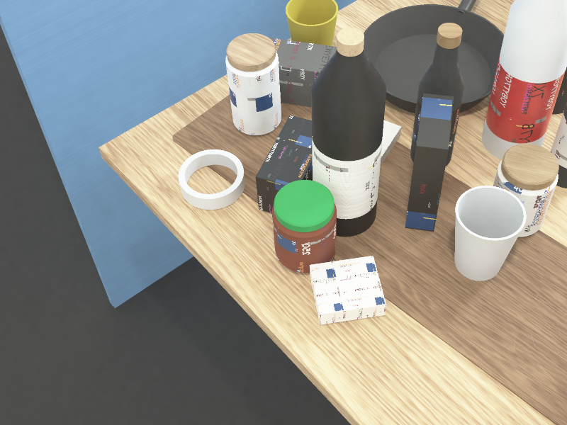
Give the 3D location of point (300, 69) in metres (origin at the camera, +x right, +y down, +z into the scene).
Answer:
(0.025, -0.214, 1.199)

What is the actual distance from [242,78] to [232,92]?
0.043 m

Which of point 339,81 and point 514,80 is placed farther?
point 514,80

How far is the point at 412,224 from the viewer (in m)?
1.094

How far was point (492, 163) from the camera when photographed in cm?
117.3

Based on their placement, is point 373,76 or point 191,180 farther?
point 191,180

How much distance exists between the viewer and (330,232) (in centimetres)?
101.5

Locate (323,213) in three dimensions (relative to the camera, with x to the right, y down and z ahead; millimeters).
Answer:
(49, 1, 993)

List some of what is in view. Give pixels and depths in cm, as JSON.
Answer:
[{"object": "bottle", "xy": [349, 132], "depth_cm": 93.7}]

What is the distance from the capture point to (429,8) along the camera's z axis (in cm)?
133.4

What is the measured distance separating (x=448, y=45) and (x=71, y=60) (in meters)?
0.683

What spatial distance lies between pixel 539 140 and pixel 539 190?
165 mm

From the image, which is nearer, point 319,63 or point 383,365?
point 383,365

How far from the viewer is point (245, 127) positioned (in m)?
1.207

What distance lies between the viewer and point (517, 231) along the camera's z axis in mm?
961

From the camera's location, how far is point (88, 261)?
6.561ft

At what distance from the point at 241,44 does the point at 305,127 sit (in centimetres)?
15.0

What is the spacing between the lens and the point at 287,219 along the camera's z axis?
990 millimetres
